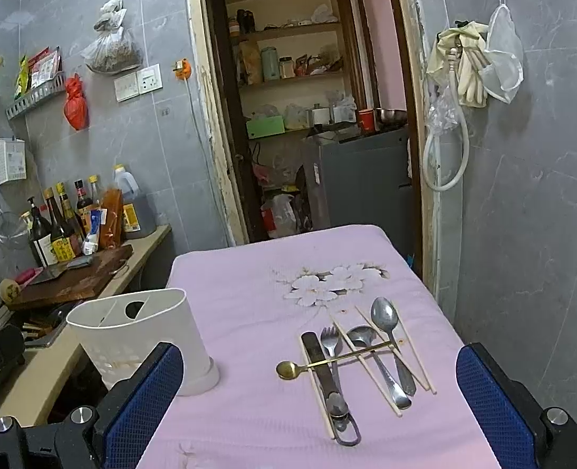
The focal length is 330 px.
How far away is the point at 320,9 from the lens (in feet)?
6.24

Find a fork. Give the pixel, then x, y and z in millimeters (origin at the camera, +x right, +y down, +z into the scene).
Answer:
(330, 345), at (55, 148, 412)

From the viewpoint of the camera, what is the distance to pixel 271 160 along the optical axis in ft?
7.33

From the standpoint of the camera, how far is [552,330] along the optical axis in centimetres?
62.0

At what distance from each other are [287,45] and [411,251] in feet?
5.52

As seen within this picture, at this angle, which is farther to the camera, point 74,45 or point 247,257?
point 74,45

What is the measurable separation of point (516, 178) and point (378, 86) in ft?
4.67

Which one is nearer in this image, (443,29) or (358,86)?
(443,29)

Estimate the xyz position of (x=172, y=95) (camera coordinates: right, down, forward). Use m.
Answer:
(-0.383, -0.453, 0.944)

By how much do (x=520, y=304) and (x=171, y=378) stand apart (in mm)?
1008

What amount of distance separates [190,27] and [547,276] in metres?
1.29

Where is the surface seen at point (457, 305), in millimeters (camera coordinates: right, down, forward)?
(730, 306, 1251)

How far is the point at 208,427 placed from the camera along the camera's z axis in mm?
316

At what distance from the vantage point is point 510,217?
2.587 feet

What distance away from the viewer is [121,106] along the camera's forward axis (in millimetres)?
937

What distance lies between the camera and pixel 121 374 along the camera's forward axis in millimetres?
359

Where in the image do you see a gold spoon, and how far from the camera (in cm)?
(309, 366), 38.2 cm

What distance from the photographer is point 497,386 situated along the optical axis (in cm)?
7.0
